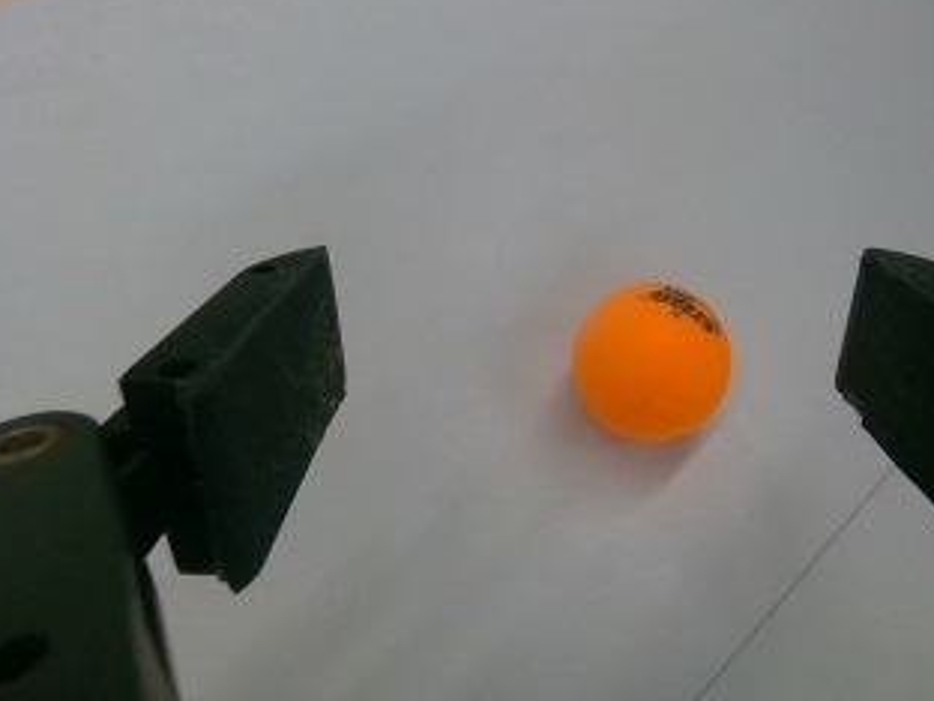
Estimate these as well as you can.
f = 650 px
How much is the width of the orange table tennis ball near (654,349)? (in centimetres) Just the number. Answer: 3.7
